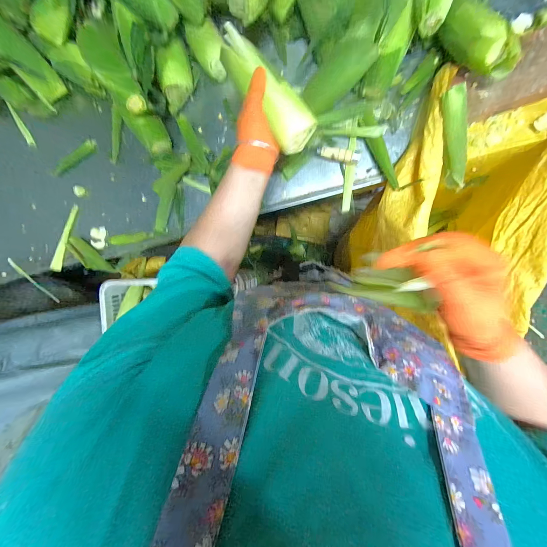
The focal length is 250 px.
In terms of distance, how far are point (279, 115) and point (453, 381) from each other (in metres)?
0.41

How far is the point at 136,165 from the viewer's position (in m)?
0.63

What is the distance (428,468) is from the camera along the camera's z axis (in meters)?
0.17

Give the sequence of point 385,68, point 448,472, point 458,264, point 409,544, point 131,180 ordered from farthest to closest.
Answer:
1. point 131,180
2. point 385,68
3. point 458,264
4. point 448,472
5. point 409,544

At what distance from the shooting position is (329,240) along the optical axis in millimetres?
1236

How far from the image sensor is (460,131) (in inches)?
18.59

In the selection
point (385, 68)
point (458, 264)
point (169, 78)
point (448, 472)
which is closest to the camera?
point (448, 472)

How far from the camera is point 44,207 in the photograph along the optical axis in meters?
0.71

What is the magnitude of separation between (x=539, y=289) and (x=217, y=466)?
762 mm

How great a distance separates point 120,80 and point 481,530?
77.4cm

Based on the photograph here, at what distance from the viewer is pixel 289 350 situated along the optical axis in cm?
22.0

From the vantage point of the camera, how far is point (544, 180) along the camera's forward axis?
0.51 meters

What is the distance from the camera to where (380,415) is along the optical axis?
7.83 inches

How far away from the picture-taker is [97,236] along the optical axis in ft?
2.21

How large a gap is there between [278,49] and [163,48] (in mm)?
252

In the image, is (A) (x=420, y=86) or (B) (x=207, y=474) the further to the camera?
(A) (x=420, y=86)

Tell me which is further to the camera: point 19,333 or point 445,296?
point 19,333

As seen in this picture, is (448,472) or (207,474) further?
(448,472)

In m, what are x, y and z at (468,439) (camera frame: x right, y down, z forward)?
(0.146, 0.124, 0.190)

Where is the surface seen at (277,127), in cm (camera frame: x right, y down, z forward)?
(0.7, -22.4, 38.8)

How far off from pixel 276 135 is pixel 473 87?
0.40 metres

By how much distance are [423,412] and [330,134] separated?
21.88 inches

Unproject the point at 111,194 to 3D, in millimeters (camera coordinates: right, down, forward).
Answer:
(-427, -209, 669)
